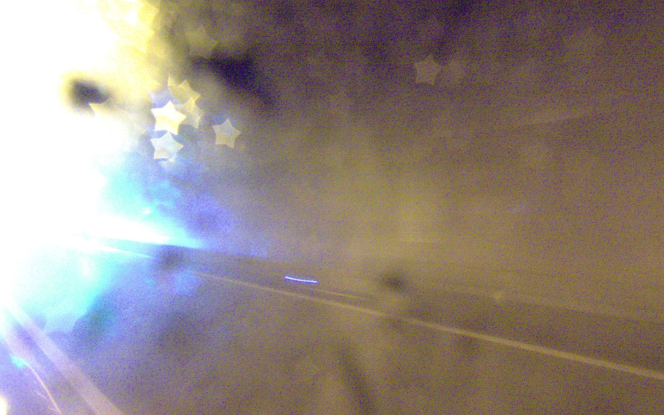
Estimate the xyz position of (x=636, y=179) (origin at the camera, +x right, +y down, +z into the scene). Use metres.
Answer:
(3.87, -0.35, 4.63)

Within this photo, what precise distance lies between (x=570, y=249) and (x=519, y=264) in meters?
0.69

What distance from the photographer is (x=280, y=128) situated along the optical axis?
29.6 feet

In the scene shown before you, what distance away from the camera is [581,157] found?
5022 millimetres

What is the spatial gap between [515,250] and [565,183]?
45.5 inches

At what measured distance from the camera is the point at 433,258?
6405mm

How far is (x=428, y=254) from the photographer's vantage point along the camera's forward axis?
642 cm

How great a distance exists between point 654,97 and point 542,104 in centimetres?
123

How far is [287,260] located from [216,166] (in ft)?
14.4

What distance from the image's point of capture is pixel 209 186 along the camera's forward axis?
1175cm

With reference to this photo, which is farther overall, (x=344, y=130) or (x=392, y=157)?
(x=344, y=130)

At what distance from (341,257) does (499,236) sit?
3233 millimetres

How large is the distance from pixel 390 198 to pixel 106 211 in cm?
1797

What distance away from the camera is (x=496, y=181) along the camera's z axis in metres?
5.79

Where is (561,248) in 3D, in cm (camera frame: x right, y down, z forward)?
(321, 56, 512)

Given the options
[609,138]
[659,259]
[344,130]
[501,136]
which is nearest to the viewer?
[659,259]

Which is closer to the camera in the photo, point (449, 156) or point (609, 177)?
point (609, 177)

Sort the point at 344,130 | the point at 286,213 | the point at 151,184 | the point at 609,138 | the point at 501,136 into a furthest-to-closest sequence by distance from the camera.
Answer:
the point at 151,184 → the point at 286,213 → the point at 344,130 → the point at 501,136 → the point at 609,138

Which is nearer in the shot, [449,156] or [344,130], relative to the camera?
[449,156]

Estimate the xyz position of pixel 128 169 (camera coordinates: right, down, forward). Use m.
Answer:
(-9.15, -1.68, 16.53)

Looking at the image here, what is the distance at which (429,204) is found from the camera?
257 inches

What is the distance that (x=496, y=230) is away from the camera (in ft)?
18.9

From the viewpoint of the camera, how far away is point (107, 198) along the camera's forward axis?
1924 cm
